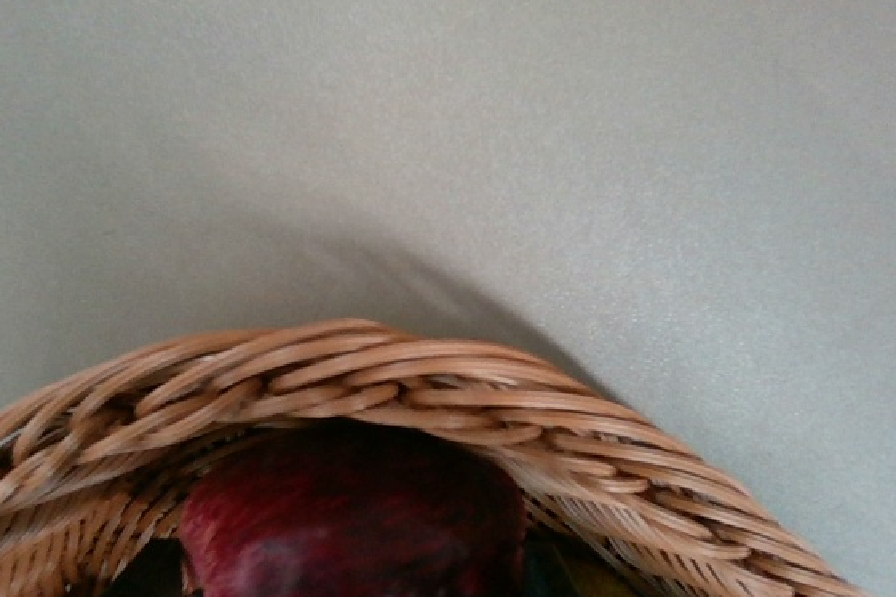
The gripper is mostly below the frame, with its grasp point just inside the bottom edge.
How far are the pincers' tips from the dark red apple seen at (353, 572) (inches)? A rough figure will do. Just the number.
2
